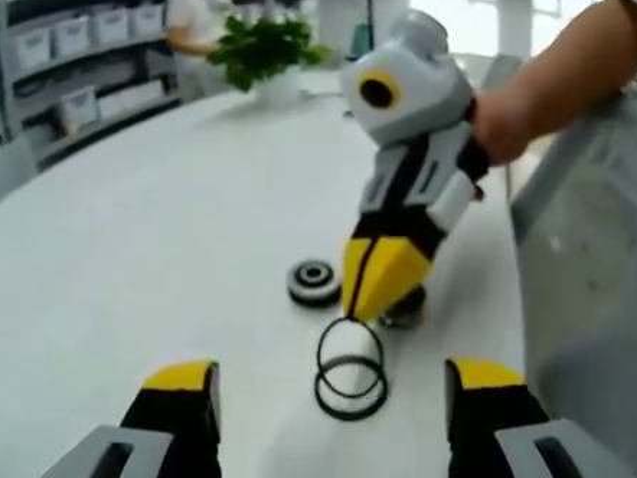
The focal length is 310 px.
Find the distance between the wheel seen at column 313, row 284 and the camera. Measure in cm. Estimated at 22.5 cm.
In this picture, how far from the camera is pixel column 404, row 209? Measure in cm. I'd estimate 16.8 cm.
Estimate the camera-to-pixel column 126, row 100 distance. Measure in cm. Estimated at 193.9 cm.
